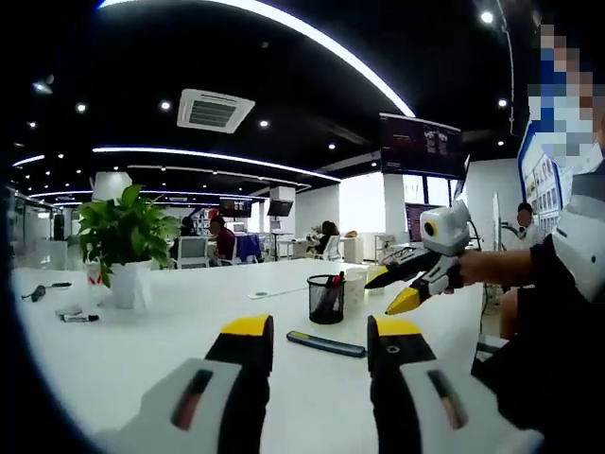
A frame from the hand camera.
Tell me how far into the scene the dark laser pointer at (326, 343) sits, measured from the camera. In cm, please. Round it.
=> Somewhere near 30 cm.
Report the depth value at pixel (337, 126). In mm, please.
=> It's roughly 3254 mm from the lens.
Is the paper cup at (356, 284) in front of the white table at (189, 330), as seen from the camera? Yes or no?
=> No
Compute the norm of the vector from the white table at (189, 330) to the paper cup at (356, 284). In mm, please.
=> Somewhere around 412 mm.
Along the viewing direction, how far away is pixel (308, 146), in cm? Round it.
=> Roughly 409 cm.
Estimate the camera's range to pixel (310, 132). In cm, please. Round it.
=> Its depth is about 348 cm.
